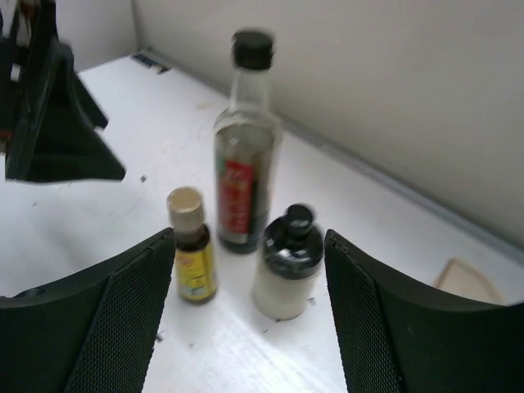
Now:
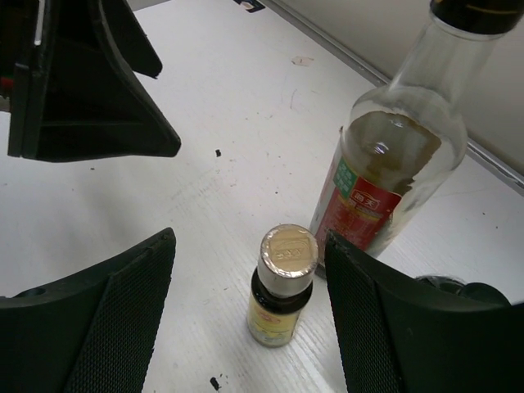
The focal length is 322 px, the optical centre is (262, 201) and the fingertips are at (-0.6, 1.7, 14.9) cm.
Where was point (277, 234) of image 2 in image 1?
[176, 193]
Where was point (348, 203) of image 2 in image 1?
[227, 180]
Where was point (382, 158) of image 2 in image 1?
[238, 145]
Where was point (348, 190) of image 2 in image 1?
[226, 171]
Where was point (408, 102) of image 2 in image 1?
[242, 112]
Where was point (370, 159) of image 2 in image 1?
[232, 148]
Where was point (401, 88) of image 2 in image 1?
[236, 105]
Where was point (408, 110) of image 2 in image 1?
[244, 116]
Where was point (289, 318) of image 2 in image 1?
[198, 256]
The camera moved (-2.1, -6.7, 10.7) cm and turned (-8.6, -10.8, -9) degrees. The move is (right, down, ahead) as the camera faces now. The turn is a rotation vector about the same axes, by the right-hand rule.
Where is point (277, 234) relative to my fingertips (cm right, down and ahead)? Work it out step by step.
Match in image 1: (176, 193)
Lens distortion: small
With the camera's turn undone = (176, 193) rotated by (8.6, 10.8, 9) degrees = (244, 137)
Shift in y = 137 - 234 = -97 px
Pixels from centre = 137 - 201 = -64 px
Depth = (focal length * move down - pixels from centre * move ahead) / shift = (322 * (-6.7) - (-64) * 10.7) / (-97) = (-2157.4 - (-684.8)) / (-97) = -1472.6 / (-97) = 15.2 cm
Right of the camera = (x - centre x) * depth / focal length = (277 - 262) * 15.2 / 322 = 0.7 cm
Down from the camera = (y - centre y) * depth / focal length = (234 - 201) * 15.2 / 322 = 1.6 cm
Offset = (right, down, depth) - fingertips = (0.7, 1.6, 15.2) - (-0.6, 1.7, 14.9) = (1.3, -0.1, 0.3) cm
Is that point where the fingertips would close? yes
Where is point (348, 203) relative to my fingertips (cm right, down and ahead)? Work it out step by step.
Match in image 1: (227, 180)
Lens distortion: small
With the camera's turn undone = (227, 180) rotated by (8.6, 10.8, 9) degrees = (295, 130)
Shift in y = 130 - 203 = -73 px
Pixels from centre = 130 - 201 = -71 px
Depth = (focal length * move down - pixels from centre * move ahead) / shift = (322 * (-6.7) - (-71) * 10.7) / (-73) = (-2157.4 - (-759.7)) / (-73) = -1397.7 / (-73) = 19.1 cm
Right of the camera = (x - centre x) * depth / focal length = (348 - 262) * 19.1 / 322 = 5.1 cm
Down from the camera = (y - centre y) * depth / focal length = (203 - 201) * 19.1 / 322 = 0.1 cm
Offset = (right, down, depth) - fingertips = (5.1, 0.1, 19.1) - (-0.6, 1.7, 14.9) = (5.7, -1.6, 4.2) cm
Is that point where the fingertips would close? no
